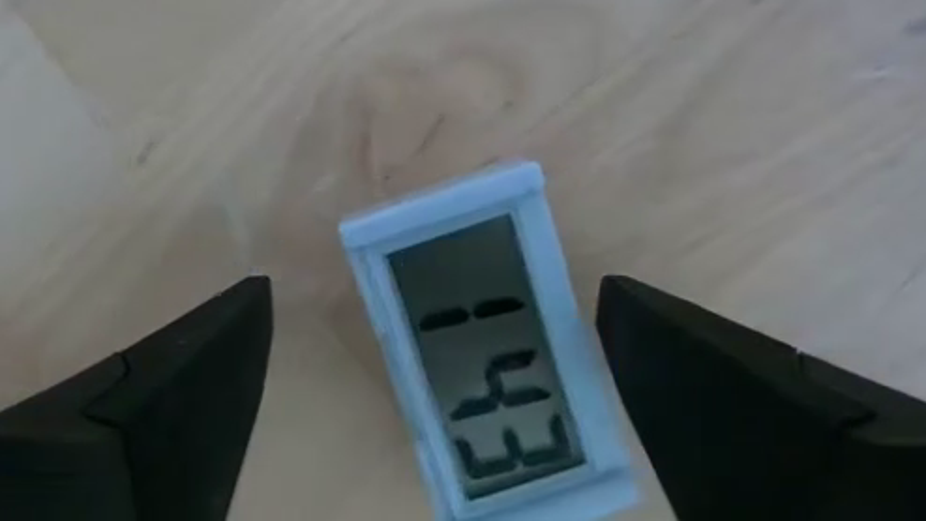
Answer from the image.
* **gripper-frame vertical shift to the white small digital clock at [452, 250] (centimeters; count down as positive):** -1
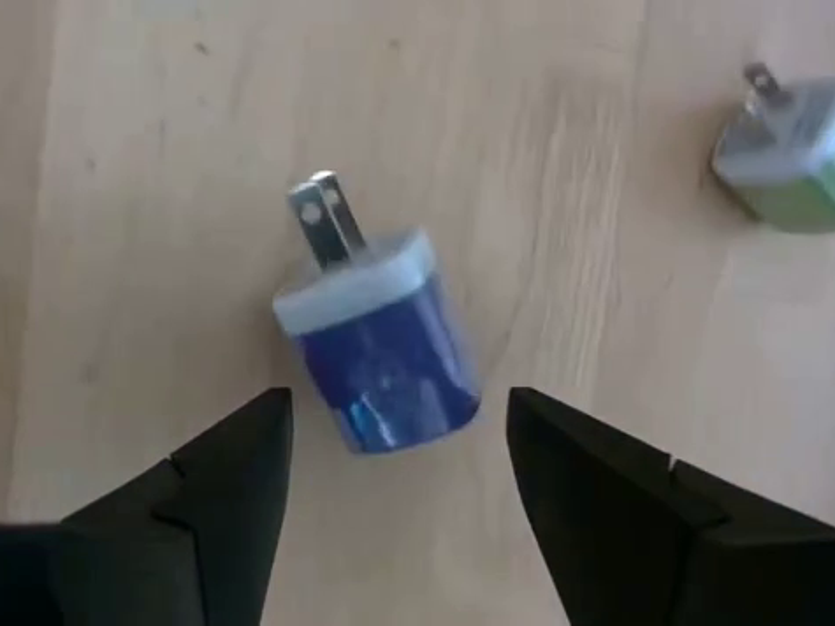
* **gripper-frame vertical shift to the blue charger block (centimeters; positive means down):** -2
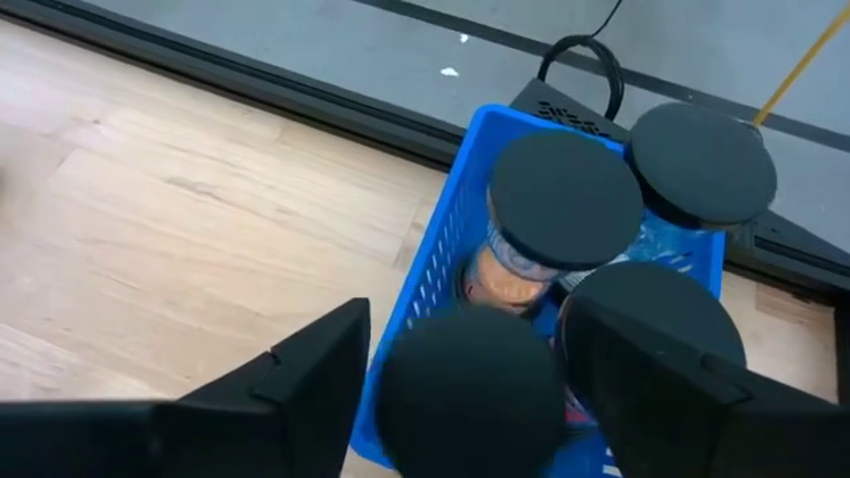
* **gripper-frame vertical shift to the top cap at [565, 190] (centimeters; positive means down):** -3
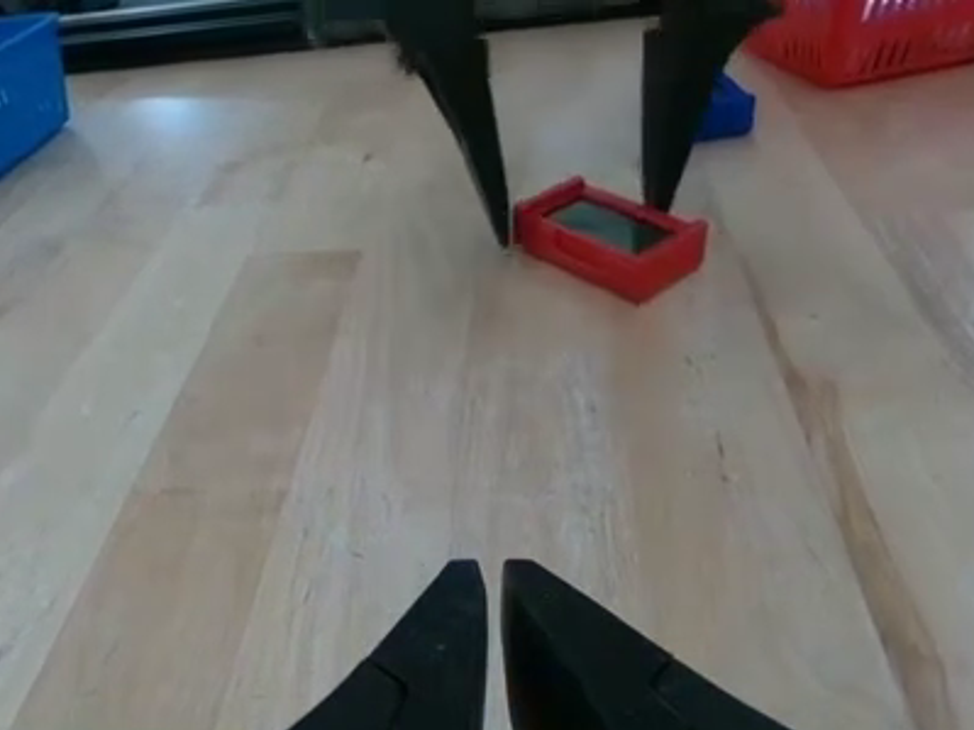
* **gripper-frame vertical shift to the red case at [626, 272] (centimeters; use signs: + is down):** -2
